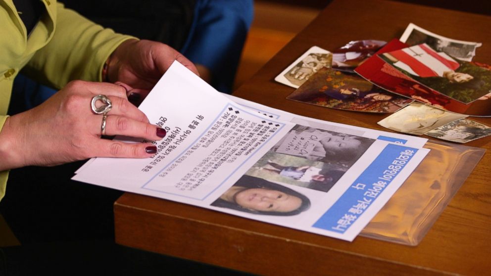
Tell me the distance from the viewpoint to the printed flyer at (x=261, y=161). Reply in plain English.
Relative to the camera, the printed flyer at (x=261, y=161) sits at a depth of 30.2in.
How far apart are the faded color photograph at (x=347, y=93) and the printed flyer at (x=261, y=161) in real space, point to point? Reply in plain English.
Measured in 3D, the distance from the faded color photograph at (x=347, y=93) to the printed flyer at (x=261, y=161) is 6.9in.
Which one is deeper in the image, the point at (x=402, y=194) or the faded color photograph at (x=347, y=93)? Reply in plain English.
Of the faded color photograph at (x=347, y=93) and the point at (x=402, y=194), the camera is farther from the faded color photograph at (x=347, y=93).
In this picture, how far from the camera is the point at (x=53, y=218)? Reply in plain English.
Looking through the camera, the point at (x=53, y=218) is about 43.2in away.
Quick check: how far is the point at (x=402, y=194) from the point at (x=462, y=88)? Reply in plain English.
The point at (x=402, y=194) and the point at (x=462, y=88) sit about 9.2in from each other.
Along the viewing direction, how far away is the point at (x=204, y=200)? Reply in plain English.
From the viewpoint of this photo, the point at (x=204, y=200) is 28.1in away.
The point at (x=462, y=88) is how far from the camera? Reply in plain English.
In camera coordinates, the point at (x=462, y=88) has a depth of 36.2in.
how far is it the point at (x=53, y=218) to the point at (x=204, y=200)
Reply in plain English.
The estimated distance from the point at (x=204, y=200) to the point at (x=53, y=218) is 17.2in.
